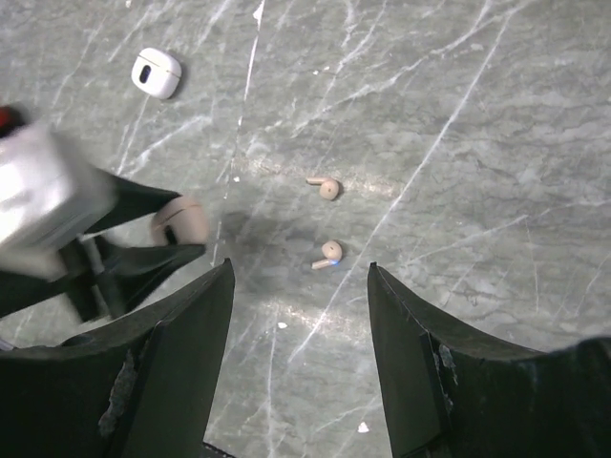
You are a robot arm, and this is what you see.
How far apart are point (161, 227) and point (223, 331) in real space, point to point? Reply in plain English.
About 198mm, straight-line.
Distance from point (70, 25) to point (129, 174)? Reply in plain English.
The distance is about 218mm.
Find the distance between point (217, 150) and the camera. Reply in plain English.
Approximately 369mm.
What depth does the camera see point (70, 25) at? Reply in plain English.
Its depth is about 457mm.
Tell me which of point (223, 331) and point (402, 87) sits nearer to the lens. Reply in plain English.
Point (223, 331) sits closer.
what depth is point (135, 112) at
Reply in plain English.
About 411mm.
